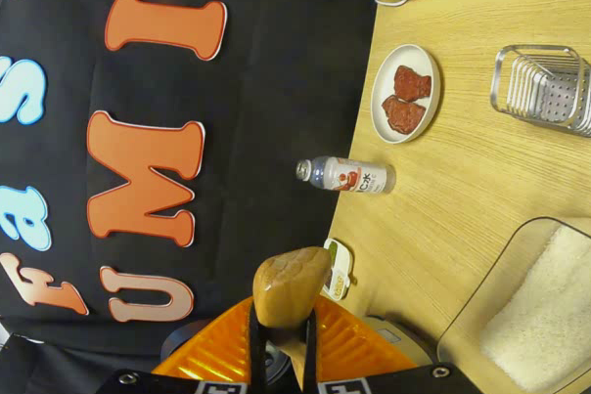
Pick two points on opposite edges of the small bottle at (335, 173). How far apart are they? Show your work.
Real span: about 19.5 cm
Opposite edges: (295, 169), (394, 180)
Apparent span = sqrt((394 - 295)^2 + (180 - 169)^2) = 100 px
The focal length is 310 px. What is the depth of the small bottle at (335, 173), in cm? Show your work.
Distance from the camera = focal length * real span / apparent span = 310 * 19.5 / 100 = 60.5 cm
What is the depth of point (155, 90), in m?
0.69
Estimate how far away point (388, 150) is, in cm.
63.9
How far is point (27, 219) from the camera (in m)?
0.70
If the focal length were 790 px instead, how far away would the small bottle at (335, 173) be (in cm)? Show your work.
Distance from the camera = focal length * real span / apparent span = 790 * 19.5 / 100 = 154.1 cm
